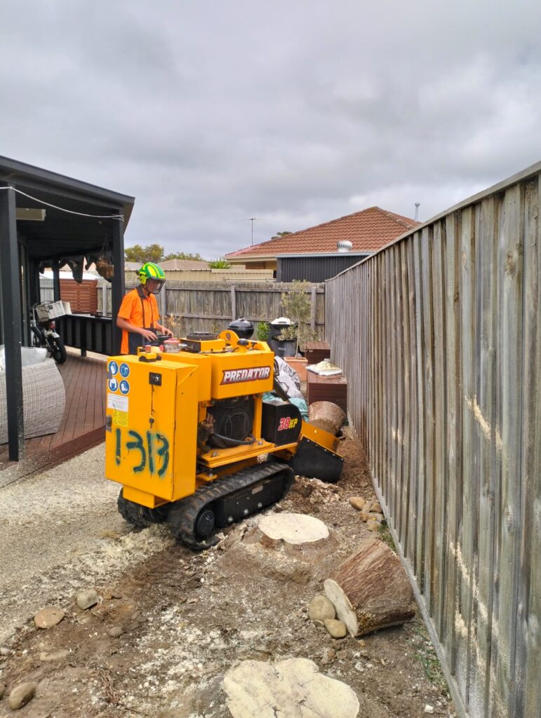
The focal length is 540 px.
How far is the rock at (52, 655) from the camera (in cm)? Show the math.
Edge pixels: (39, 657), (69, 654)
Real span ≈ 14.5 cm
Span in the image = √((69 - 39)² + (657 - 654)²) = 30 px
Distance = focal length × real span / span in the image = 540 × 14.5 / 30 = 261.0 cm
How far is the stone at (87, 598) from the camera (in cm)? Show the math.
Edge pixels: (75, 599), (99, 599)
Real span ≈ 13.1 cm
Span in the image = 99 - 75 = 24 px
Distance = focal length × real span / span in the image = 540 × 13.1 / 24 = 294.8 cm
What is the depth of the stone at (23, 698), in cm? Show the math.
Edge pixels: (8, 707), (33, 683)
Real span ≈ 14.7 cm
Span in the image = √((33 - 8)² + (707 - 683)²) = 35 px
Distance = focal length × real span / span in the image = 540 × 14.7 / 35 = 226.8 cm
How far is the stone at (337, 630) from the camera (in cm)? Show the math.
Edge pixels: (325, 628), (346, 628)
Real span ≈ 10.8 cm
Span in the image = 346 - 325 = 21 px
Distance = focal length × real span / span in the image = 540 × 10.8 / 21 = 277.7 cm
